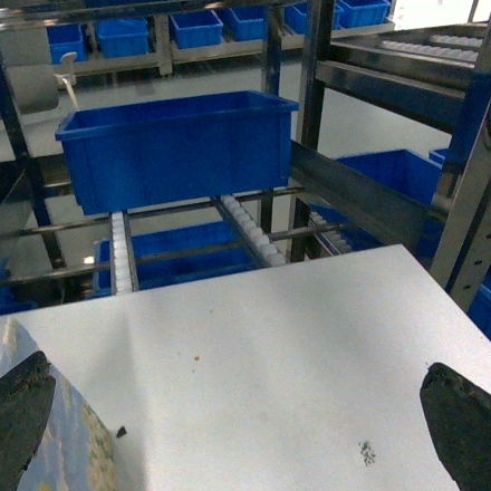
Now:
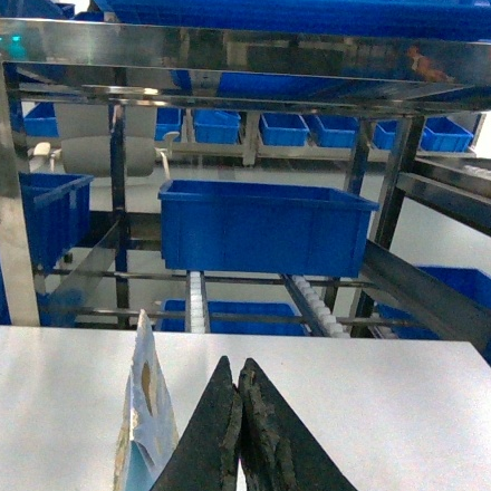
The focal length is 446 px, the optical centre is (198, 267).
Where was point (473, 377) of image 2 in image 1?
[408, 284]
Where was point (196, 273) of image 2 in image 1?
[119, 215]
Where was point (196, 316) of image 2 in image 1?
[121, 266]
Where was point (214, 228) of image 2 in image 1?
[126, 161]
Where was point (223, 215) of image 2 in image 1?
[133, 146]
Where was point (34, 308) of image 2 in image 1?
out of view
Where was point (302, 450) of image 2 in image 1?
on the gripper
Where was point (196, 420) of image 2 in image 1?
on the gripper
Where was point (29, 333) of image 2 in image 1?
out of view
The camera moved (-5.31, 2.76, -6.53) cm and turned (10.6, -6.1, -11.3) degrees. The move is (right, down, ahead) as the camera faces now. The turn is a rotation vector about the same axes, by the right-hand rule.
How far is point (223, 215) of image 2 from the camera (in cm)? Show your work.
Same point in image 1: (133, 146)
Lens distortion: small
Without the rotation = (133, 146) rotated by (-10.6, 6.1, 11.3) degrees = (198, 226)
Disparity in x = 198 - 223 = -25 px
Pixels from centre = 198 - 198 = 0 px
Depth = (focal length · move right - pixels from centre · move ahead) / disparity = (446 · (-5.31) - 0 · (-6.53)) / (-25) = (-2368.26 - 0) / (-25) = -2368.26 / (-25) = 94.7 cm
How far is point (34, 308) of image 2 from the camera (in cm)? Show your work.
Same point in image 1: out of view, so can't triangulate
Depth by eye ≈ 54.9 cm
